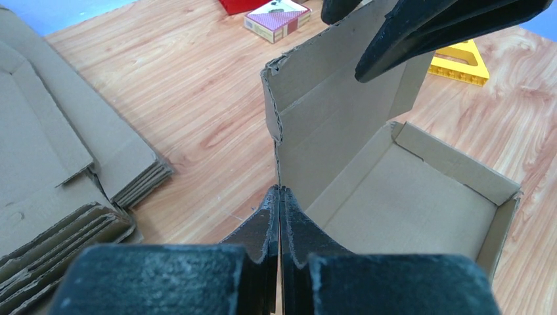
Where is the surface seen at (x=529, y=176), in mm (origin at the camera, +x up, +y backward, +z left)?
(-19, -323, -283)

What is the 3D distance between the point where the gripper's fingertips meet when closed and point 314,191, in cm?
10.0

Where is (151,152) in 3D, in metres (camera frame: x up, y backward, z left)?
(0.007, -0.271, 0.127)

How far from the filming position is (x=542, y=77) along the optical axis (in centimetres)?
42.0

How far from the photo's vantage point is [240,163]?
1.054 ft

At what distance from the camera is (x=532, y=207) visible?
30.1 cm

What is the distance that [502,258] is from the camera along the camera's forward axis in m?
0.270

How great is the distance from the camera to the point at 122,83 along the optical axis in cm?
38.5

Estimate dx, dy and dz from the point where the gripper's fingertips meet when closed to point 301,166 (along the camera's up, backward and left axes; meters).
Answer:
(0.013, -0.039, -0.013)

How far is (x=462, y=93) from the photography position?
0.394 metres

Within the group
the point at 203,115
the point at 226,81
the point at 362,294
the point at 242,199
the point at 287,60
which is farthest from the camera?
the point at 226,81

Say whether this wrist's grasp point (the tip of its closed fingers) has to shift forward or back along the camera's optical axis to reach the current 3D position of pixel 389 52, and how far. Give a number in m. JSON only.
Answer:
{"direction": "back", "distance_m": 0.020}

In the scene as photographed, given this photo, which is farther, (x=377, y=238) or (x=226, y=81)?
(x=226, y=81)

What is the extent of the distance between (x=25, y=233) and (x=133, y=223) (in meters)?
0.081

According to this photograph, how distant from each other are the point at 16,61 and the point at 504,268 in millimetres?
589

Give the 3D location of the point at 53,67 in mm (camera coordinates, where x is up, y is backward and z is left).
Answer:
(116, -349, 286)

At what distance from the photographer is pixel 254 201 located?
29.6 centimetres

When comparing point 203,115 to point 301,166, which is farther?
point 203,115

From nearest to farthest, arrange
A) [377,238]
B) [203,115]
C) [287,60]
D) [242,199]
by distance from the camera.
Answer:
[287,60]
[377,238]
[242,199]
[203,115]

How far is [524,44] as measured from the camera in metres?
0.462

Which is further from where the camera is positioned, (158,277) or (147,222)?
(147,222)

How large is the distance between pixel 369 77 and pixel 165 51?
14.76 inches

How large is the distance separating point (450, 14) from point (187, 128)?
29.6cm

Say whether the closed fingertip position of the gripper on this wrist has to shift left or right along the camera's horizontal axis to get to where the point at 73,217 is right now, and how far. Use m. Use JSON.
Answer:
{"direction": "left", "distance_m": 0.148}

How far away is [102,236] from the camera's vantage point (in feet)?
0.709

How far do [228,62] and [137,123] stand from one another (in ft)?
0.507

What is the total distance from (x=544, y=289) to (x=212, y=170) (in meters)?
0.338
